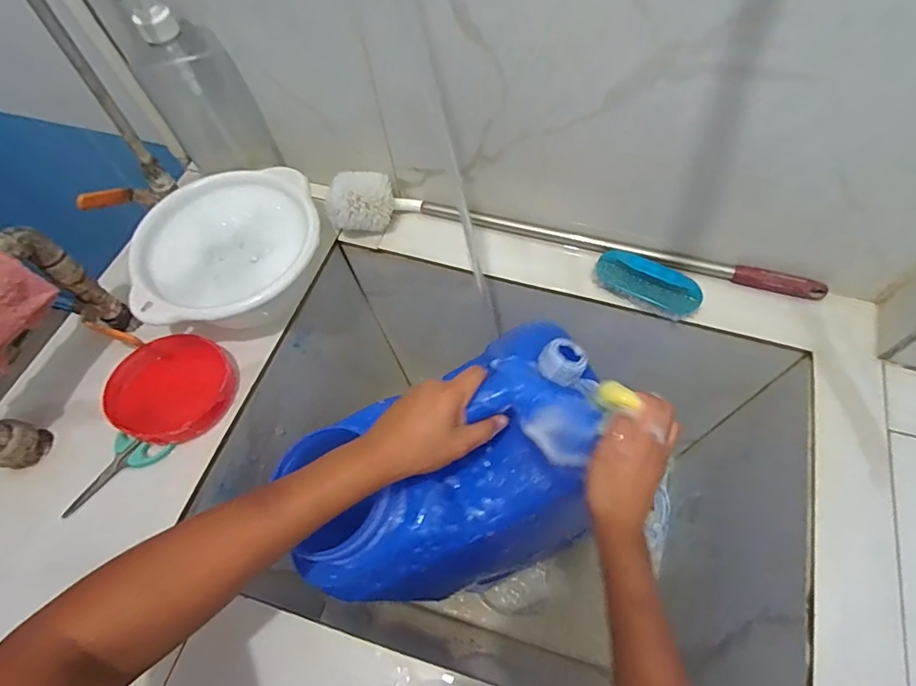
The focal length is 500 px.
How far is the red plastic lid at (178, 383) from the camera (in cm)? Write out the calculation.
Opposite edges: (103, 389), (238, 389)
Actual size ≈ 14.5 cm
Apparent size = 238 - 103 = 135 px
Distance from the camera = focal length × actual size / apparent size = 500 × 14.5 / 135 = 53.7 cm
